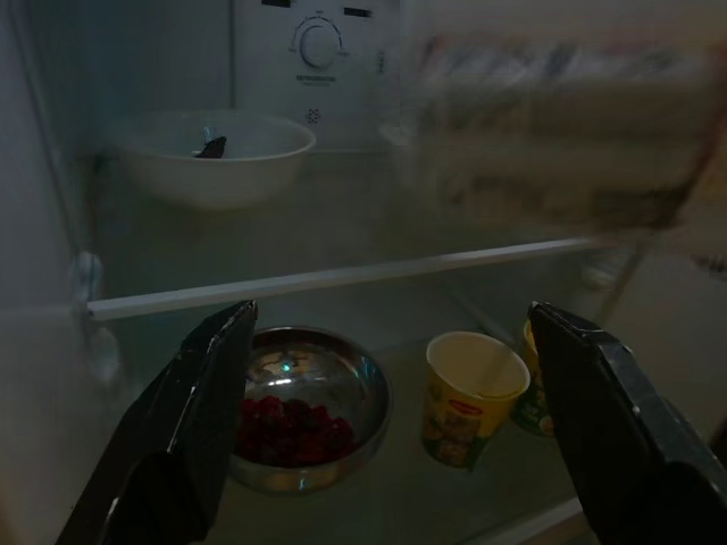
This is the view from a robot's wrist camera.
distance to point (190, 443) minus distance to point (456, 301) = -54.5 centimetres
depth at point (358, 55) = 48.7 centimetres
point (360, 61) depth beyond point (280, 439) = 12.0 centimetres
